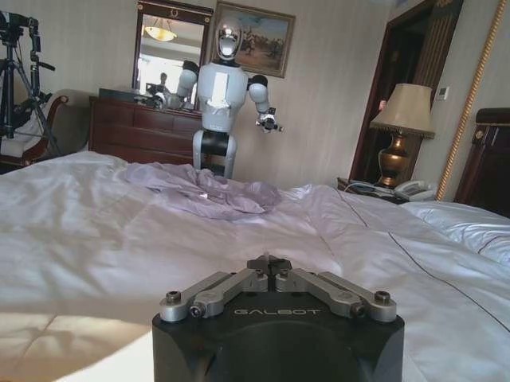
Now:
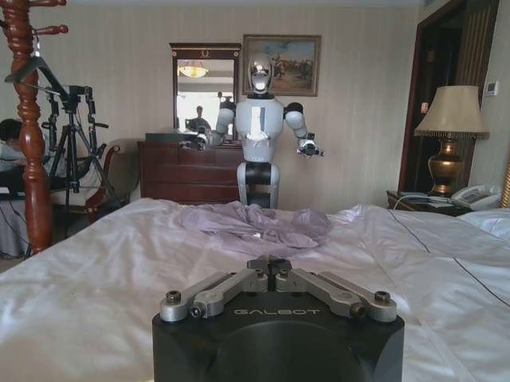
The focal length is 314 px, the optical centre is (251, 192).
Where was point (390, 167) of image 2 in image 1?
[343, 158]
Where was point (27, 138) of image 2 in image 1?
out of view
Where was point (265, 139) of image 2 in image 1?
[226, 108]
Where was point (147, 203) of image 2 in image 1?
[91, 156]
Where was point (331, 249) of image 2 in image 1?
[276, 218]
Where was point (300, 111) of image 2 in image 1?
[265, 84]
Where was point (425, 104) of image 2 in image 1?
[383, 102]
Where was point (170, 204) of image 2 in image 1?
[118, 160]
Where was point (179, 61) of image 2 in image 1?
[145, 17]
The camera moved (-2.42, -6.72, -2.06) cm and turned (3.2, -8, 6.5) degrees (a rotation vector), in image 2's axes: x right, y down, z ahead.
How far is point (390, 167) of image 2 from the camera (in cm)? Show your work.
Same point in image 1: (343, 158)
Lens distortion: small
Without the rotation = (343, 158) rotated by (-3.2, 8, -6.5) degrees = (388, 161)
Disparity in y = 161 - 167 = -6 px, too small to triangulate
Estimated depth: about 339.6 cm
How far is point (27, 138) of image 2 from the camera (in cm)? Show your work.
Same point in image 1: out of view, so can't triangulate
Estimated depth: about 116.9 cm
